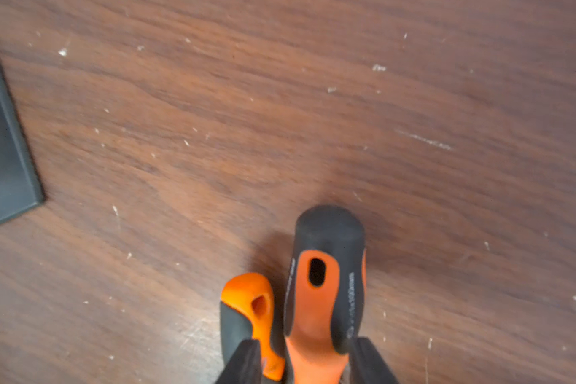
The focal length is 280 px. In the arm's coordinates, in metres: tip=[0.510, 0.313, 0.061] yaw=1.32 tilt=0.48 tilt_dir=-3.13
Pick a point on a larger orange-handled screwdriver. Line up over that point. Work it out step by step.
Larger orange-handled screwdriver: at (317, 316)
Where the gripper would land: (309, 346)
Offset right in the image ≈ 0.002 m
Offset up in the image ≈ 0.011 m
Image right, in the arm's axes = (cos(yaw), sin(yaw)) = (cos(1.32), sin(1.32)) = (0.248, 0.969)
Image up, in the arm's axes = (-sin(yaw), cos(yaw)) = (-0.969, 0.248)
Move = offset right × image right + offset up × image up = 0.002 × (0.248, 0.969) + 0.011 × (-0.969, 0.248) = (-0.010, 0.005) m
New position = tip + move = (0.510, 0.313) + (-0.010, 0.005) = (0.500, 0.318) m
Distance to move = √((-0.010)² + 0.005²) = 0.011 m
Lined up before moving (within 0.02 m)? 0.011 < 0.02, so yes
